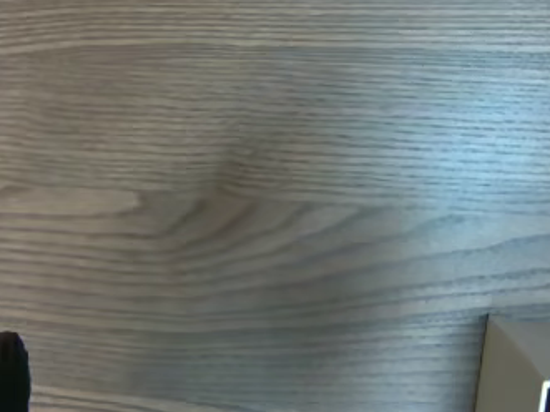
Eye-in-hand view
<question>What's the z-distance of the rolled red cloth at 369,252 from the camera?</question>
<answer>Not in frame.</answer>
